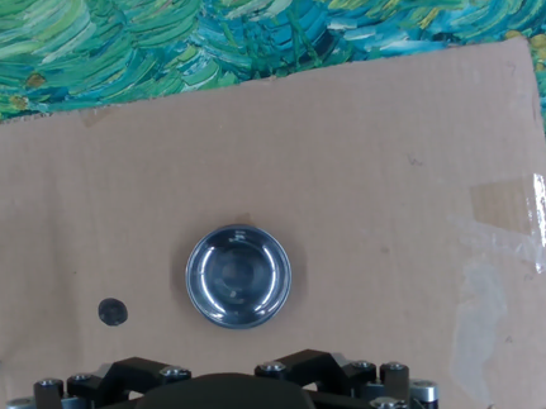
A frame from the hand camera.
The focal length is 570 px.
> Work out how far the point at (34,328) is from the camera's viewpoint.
around 42.7 cm
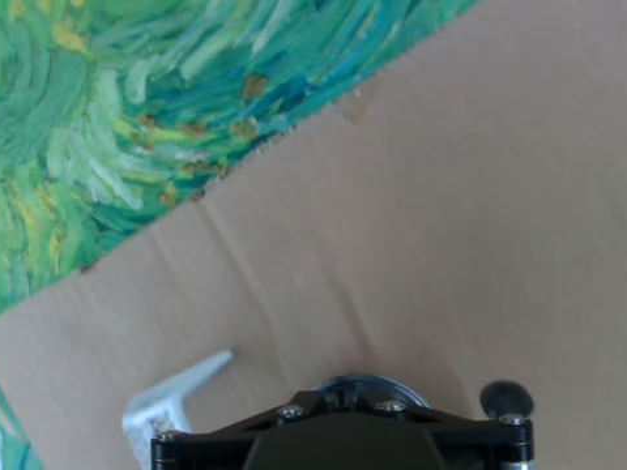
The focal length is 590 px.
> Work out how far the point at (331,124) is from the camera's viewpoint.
around 27.3 cm
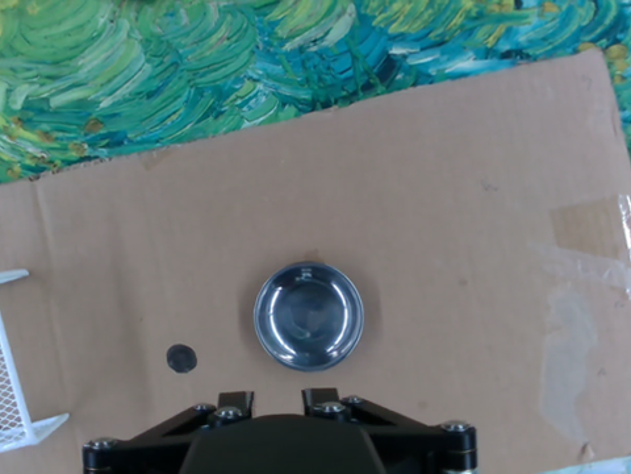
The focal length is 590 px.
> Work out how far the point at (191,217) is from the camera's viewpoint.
around 44.1 cm
